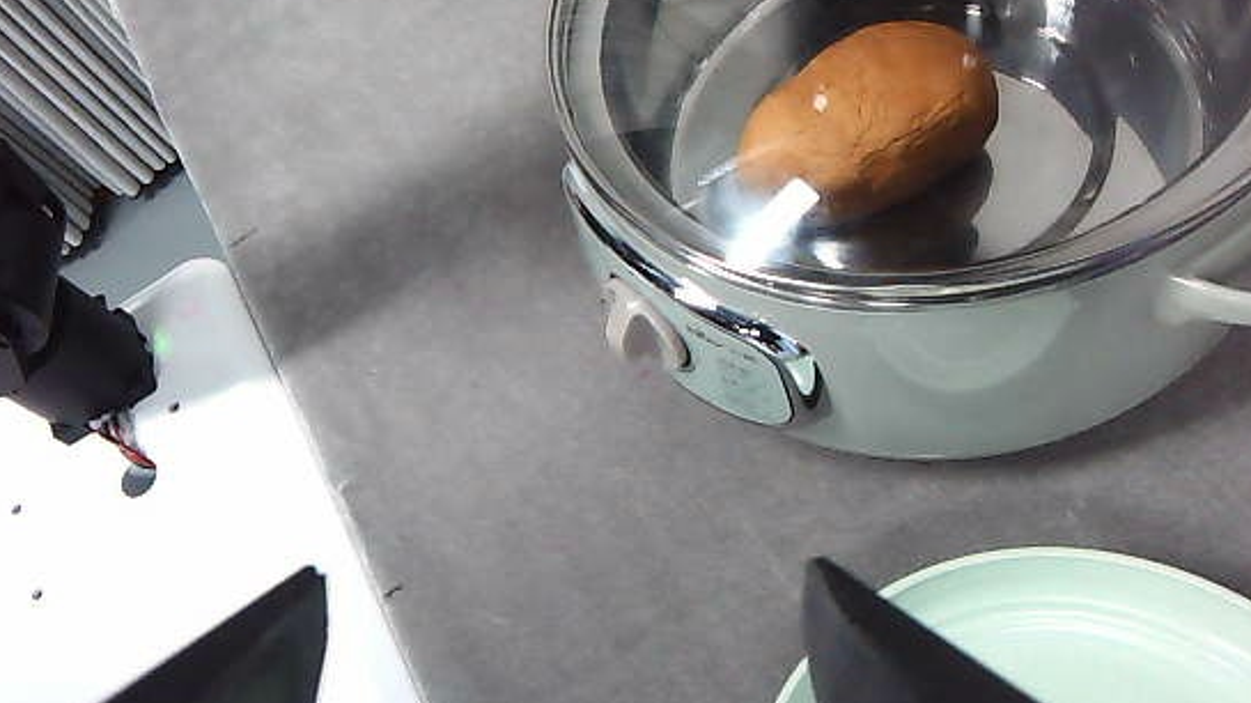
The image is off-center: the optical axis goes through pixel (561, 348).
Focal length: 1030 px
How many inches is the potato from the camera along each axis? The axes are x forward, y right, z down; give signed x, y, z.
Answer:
13.7, 4.1, -3.1
